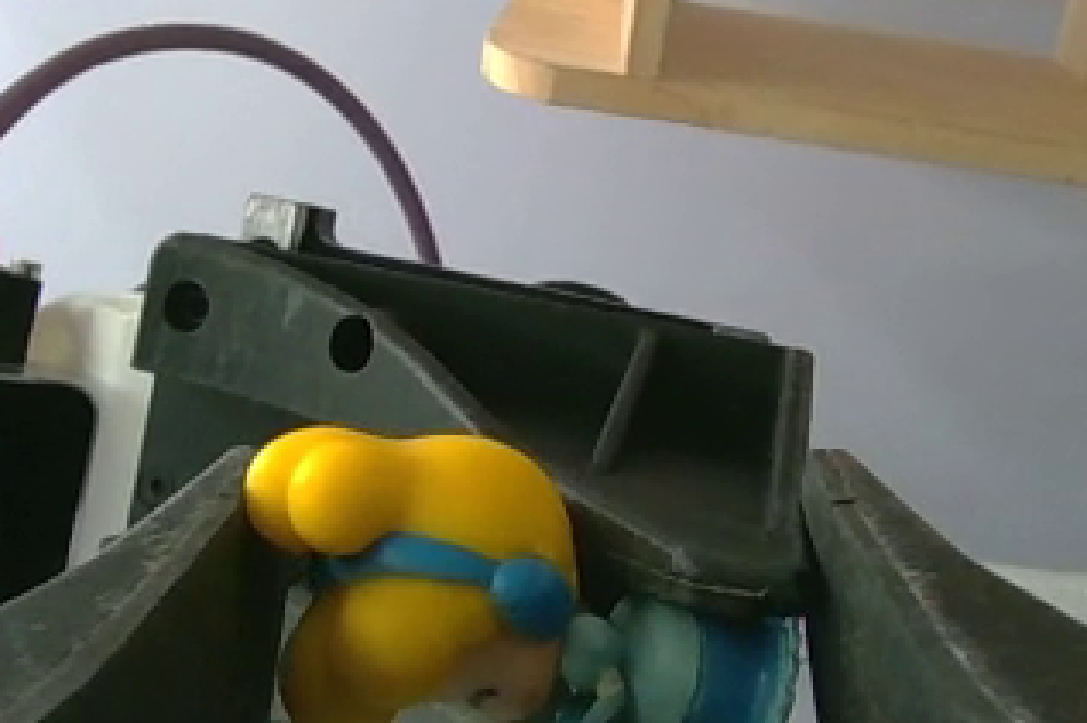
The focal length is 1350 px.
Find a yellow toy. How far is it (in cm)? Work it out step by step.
Pixel: (444, 577)
Edges: (398, 441), (433, 699)
Apparent size = √((433 − 398)² + (699 − 441)²) = 260 px
Physical size ≈ 2.5 cm
Distance from the camera = focal length × physical size ÷ apparent size = 1350 × 2.5 ÷ 260 = 13.0 cm
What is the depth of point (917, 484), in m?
0.879
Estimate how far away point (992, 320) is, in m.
0.849
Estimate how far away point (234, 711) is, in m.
0.122
